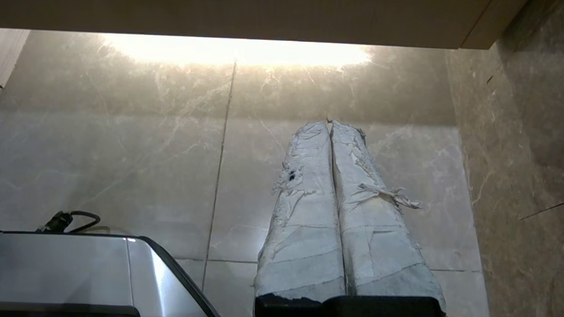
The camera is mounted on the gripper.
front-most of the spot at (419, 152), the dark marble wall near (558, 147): The dark marble wall near (558, 147)
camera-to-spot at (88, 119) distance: 807 millimetres
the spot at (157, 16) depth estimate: 611 millimetres
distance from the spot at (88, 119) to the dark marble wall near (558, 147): 926 millimetres
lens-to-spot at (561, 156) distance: 484 millimetres
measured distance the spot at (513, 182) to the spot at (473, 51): 318 millimetres
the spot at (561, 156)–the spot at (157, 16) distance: 699 millimetres
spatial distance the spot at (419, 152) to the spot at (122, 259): 618 millimetres
